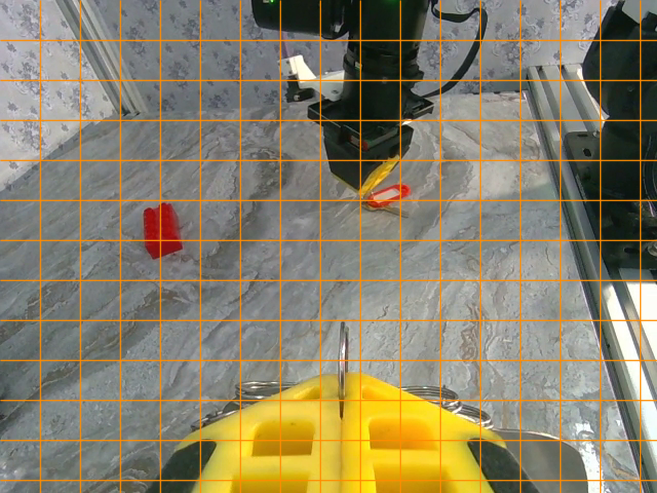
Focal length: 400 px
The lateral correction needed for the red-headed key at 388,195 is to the right.
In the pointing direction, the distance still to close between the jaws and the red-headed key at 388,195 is 328 millimetres.
